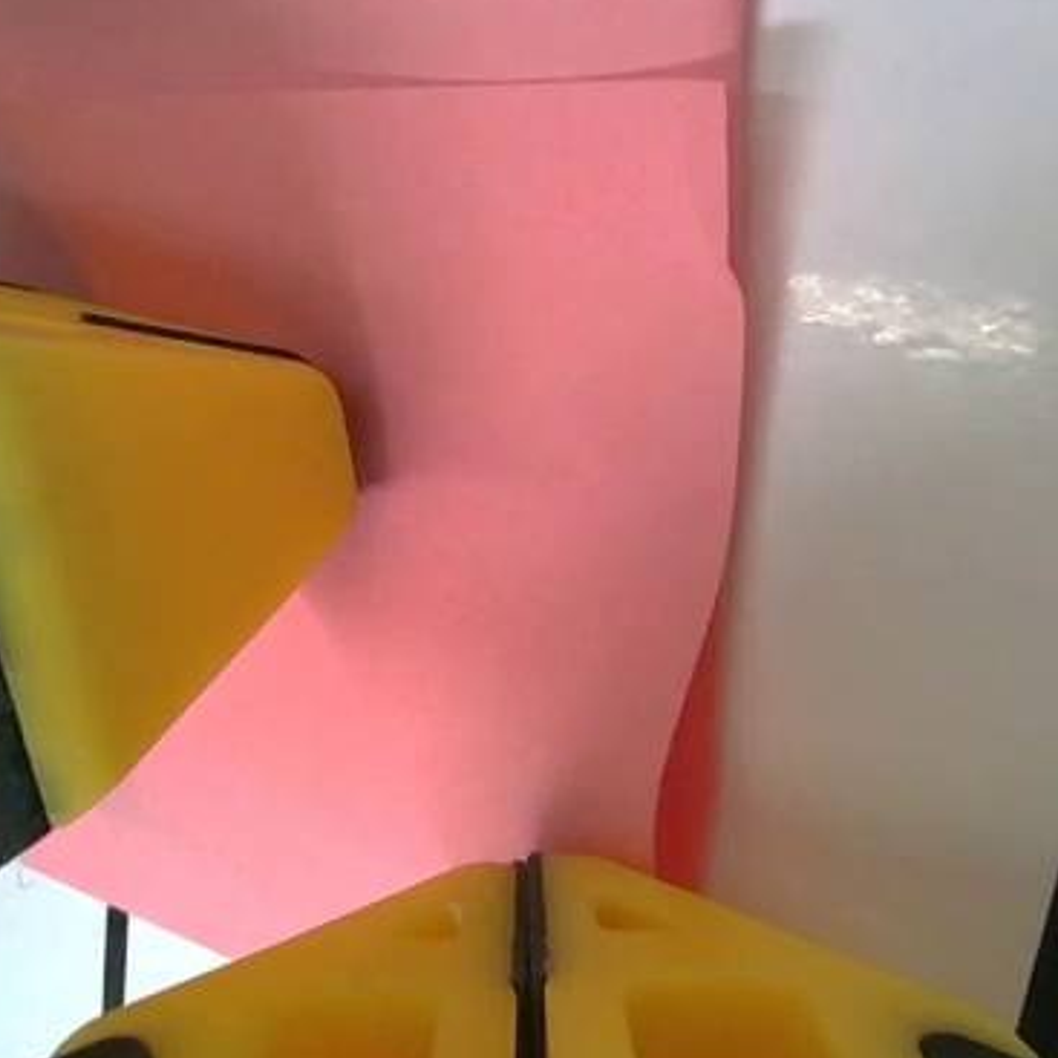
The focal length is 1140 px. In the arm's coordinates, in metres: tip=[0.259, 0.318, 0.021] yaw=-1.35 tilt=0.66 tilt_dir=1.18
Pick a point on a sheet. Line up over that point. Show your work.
Sheet: pixel (451, 315)
Going straight down, the gripper lands at: (593, 873)
Error right in the image ≈ -0.011 m
Error up in the image ≈ 0.050 m
Image right, in the arm's axes = (cos(yaw), sin(yaw)) = (cos(-1.35), sin(-1.35)) = (0.219, -0.976)
Image up, in the arm's axes = (-sin(yaw), cos(yaw)) = (0.976, 0.219)
Move = error right × image right + error up × image up = -0.011 × (0.219, -0.976) + 0.050 × (0.976, 0.219) = (0.046, 0.022) m
Goal = tip + move = (0.259, 0.318) + (0.046, 0.022) = (0.305, 0.340) m
Distance to move = √(0.046² + 0.022²) = 0.051 m
Lined up before the move (within 0.02 m)? 0.051 ≥ 0.02, so no
